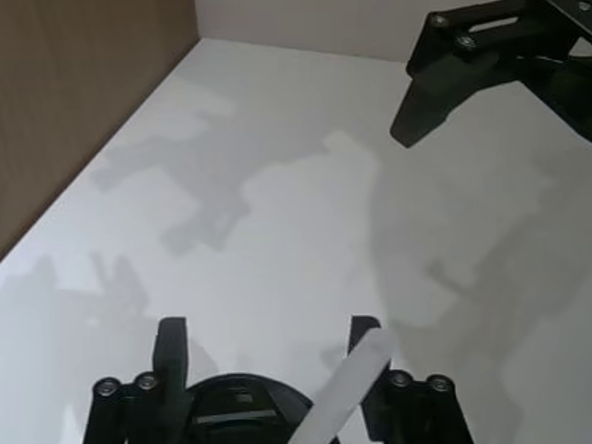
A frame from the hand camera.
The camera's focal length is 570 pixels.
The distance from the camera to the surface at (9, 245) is 0.471 metres.
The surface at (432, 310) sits 0.431 metres from the camera.
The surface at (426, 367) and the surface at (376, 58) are 0.466 metres apart.
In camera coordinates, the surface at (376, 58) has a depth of 0.739 metres.
